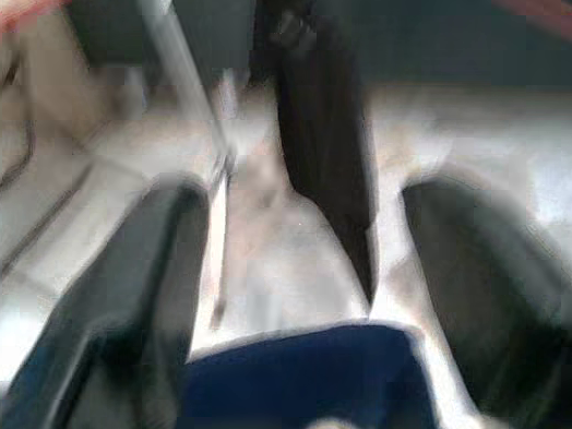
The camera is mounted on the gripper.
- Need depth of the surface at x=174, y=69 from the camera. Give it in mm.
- Looks like 766 mm.
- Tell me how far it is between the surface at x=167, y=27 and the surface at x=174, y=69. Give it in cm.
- Looks like 7.0 cm.
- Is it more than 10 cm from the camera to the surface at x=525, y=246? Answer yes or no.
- no
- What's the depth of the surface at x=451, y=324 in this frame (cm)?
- Its depth is about 8.0 cm.
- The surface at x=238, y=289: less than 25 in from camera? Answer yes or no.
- no
